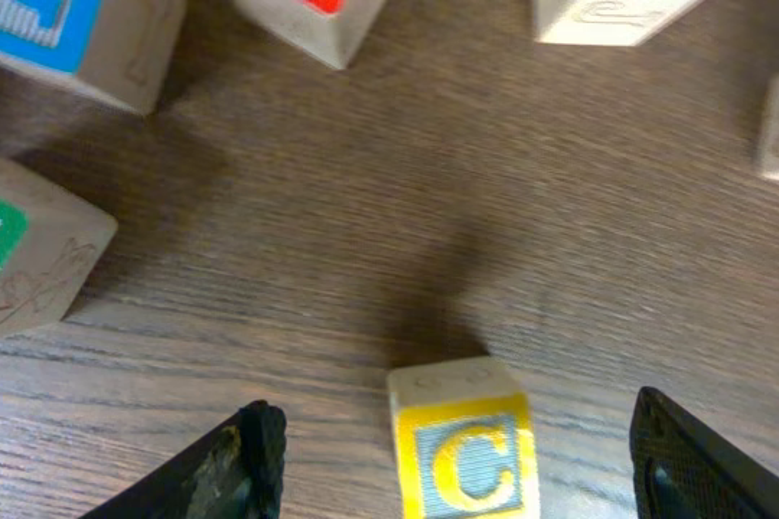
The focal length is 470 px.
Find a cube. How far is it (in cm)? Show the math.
Position in the image: (459, 402)
Opposite edges: (395, 450), (533, 434)
Size in the image = √((533 - 395)² + (450 - 434)²) = 139 px
Physical size ≈ 3.1 cm
Distance from the camera = focal length × physical size / size in the image = 470 × 3.1 / 139 = 10.5 cm
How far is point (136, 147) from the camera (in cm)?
11.7
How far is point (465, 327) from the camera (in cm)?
13.1
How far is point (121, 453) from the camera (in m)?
0.119
